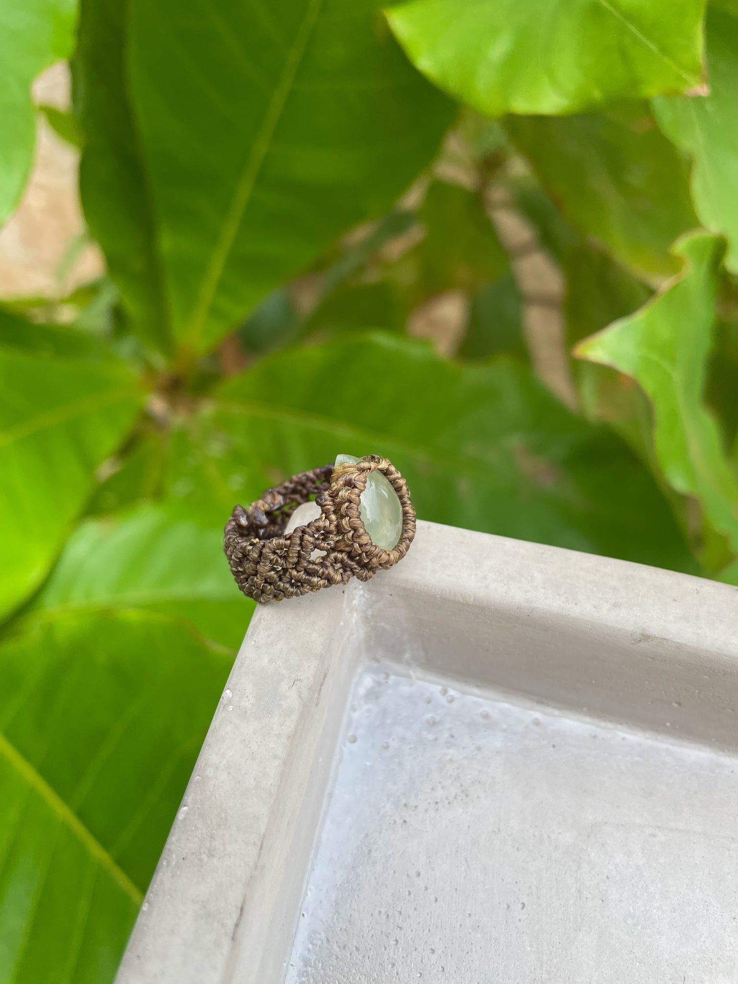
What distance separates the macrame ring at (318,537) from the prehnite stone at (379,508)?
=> ~1.1cm
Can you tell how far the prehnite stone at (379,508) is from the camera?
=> ~13.6cm
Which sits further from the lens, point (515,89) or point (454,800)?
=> point (515,89)
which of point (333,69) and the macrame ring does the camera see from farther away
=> point (333,69)
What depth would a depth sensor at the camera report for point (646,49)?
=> ~15.8cm
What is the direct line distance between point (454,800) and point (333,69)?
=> ~13.9cm
